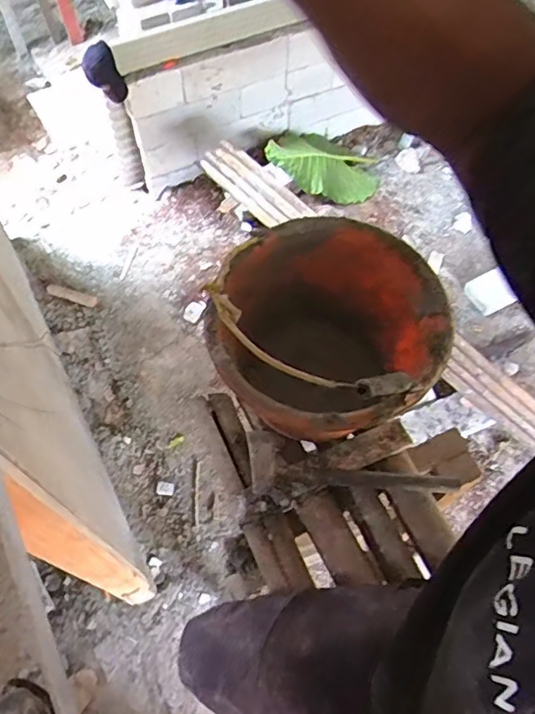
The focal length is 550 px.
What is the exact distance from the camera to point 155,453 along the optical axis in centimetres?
249.5

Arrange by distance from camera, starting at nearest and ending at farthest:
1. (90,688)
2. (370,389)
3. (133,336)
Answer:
1. (370,389)
2. (90,688)
3. (133,336)

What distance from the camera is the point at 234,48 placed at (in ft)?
8.298

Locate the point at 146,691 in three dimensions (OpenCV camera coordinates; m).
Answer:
(-0.466, 1.282, 2.129)

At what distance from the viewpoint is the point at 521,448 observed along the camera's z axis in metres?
2.592

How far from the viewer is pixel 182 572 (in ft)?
7.488

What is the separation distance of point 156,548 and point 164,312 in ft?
3.730

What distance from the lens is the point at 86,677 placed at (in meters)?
2.080

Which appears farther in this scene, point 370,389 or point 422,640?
point 370,389

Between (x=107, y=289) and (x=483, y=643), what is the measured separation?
2785 mm

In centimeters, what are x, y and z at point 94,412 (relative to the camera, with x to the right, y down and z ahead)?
(-78.6, 25.5, 252.4)

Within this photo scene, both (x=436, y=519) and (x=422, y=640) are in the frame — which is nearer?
(x=422, y=640)

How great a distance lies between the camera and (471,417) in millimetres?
2571

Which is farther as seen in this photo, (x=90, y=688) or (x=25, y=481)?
(x=90, y=688)

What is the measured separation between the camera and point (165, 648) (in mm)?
2158

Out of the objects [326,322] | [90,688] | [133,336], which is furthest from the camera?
[133,336]

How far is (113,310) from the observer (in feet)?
9.104

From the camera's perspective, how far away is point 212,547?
2.328 meters

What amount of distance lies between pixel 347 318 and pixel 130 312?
2169mm

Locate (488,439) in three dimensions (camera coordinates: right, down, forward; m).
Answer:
(1.038, 0.386, 2.609)

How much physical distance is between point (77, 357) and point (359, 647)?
2270 millimetres

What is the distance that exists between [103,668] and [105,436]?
912 millimetres

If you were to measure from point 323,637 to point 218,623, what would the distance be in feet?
0.392
